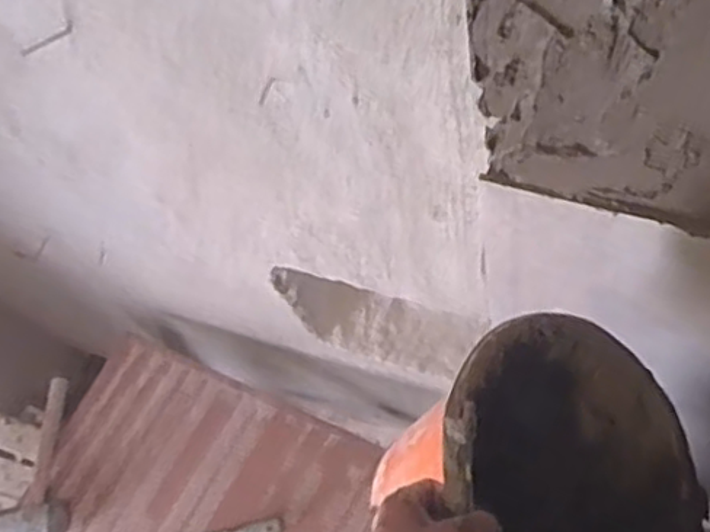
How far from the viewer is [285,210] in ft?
3.447

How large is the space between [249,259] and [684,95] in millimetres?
826

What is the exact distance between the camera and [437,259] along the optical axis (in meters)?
1.014

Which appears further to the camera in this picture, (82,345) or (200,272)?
(82,345)

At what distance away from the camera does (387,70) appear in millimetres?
688

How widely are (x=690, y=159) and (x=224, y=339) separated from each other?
1371 millimetres

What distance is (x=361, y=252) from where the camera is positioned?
3.580ft

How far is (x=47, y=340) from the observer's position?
2.229 m

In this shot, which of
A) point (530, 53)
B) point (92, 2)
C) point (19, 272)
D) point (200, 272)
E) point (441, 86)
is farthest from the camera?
point (19, 272)

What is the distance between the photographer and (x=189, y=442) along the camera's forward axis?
1.642 m

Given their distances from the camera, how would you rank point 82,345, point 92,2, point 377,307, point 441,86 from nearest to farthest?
point 441,86 → point 92,2 → point 377,307 → point 82,345

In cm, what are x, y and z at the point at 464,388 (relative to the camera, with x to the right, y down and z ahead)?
(8.6, 9.5, 65.0)

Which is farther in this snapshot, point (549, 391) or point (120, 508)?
point (120, 508)

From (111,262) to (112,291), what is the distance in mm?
156

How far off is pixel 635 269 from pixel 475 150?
204 mm

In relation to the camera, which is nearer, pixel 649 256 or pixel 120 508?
pixel 649 256

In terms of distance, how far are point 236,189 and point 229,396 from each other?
2.328ft

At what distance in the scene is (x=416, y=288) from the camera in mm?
1148

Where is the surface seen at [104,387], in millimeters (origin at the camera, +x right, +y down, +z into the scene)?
(-467, 230, 1702)

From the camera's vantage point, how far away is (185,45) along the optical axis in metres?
0.771

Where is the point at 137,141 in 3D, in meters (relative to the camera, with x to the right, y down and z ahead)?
(-0.249, -0.146, 1.033)

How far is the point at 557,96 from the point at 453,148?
0.164 m

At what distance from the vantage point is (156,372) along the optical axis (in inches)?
66.40
